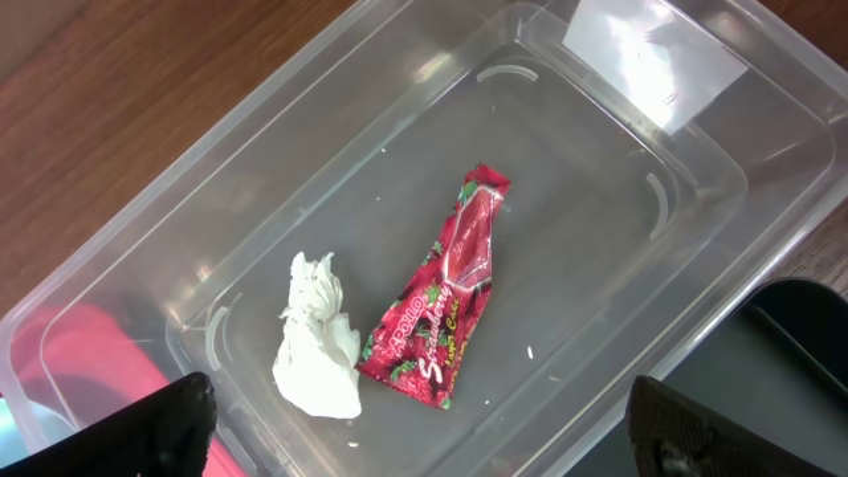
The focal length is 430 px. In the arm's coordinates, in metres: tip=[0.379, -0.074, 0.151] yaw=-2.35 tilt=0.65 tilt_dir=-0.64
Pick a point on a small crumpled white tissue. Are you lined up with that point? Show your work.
Small crumpled white tissue: at (316, 347)
Going straight down, the gripper lands at: (448, 356)
Gap right in the image ≈ -0.069 m
Gap up in the image ≈ 0.005 m
Image right, in the arm's axes = (cos(yaw), sin(yaw)) = (cos(-2.35), sin(-2.35)) = (-0.703, -0.711)
Image up, in the arm's axes = (-sin(yaw), cos(yaw)) = (0.711, -0.703)
Move = gap right × image right + gap up × image up = -0.069 × (-0.703, -0.711) + 0.005 × (0.711, -0.703) = (0.052, 0.046) m
Goal = tip + move = (0.379, -0.074) + (0.052, 0.046) = (0.431, -0.028) m
Length of the move = √(0.052² + 0.046²) = 0.069 m
Lined up (within 0.02 m)? 0.069 ≥ 0.02, so no
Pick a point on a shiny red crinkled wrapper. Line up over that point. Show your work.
Shiny red crinkled wrapper: at (444, 312)
Going straight down, the gripper lands at: (448, 356)
Gap right in the image ≈ -0.003 m
Gap up in the image ≈ 0.025 m
Image right, in the arm's axes = (cos(yaw), sin(yaw)) = (cos(-2.35), sin(-2.35)) = (-0.703, -0.711)
Image up, in the arm's axes = (-sin(yaw), cos(yaw)) = (0.711, -0.703)
Move = gap right × image right + gap up × image up = -0.003 × (-0.703, -0.711) + 0.025 × (0.711, -0.703) = (0.020, -0.015) m
Goal = tip + move = (0.379, -0.074) + (0.020, -0.015) = (0.399, -0.089) m
Length of the move = √(0.020² + (-0.015)²) = 0.025 m
Lined up before moving (within 0.02 m)? 0.025 ≥ 0.02, so no
